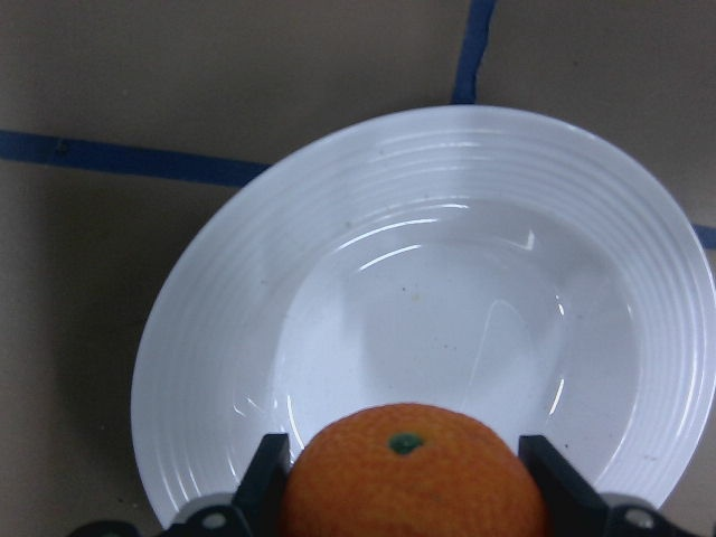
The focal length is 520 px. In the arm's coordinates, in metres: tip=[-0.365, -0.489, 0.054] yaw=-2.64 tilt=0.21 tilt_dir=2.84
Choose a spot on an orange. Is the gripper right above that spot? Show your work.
Orange: pixel (406, 469)
Where the gripper would land: (401, 456)
Gap right in the picture ≈ -0.002 m
Gap up in the picture ≈ 0.008 m, after correcting for the viewing angle (in raw pixels, the point is below the landing spot)
Picture right, in the arm's axes = (cos(yaw), sin(yaw)) = (cos(-2.64), sin(-2.64)) = (-0.877, -0.481)
Picture up, in the arm's axes = (-sin(yaw), cos(yaw)) = (0.481, -0.877)
Move = gap right × picture right + gap up × picture up = -0.002 × (-0.877, -0.481) + 0.008 × (0.481, -0.877) = (0.006, -0.006) m
New position = tip + move = (-0.365, -0.489) + (0.006, -0.006) = (-0.359, -0.495) m
Length of the move = √(0.006² + (-0.006)²) = 0.008 m
Lined up (within 0.02 m)? 0.008 < 0.02, so yes
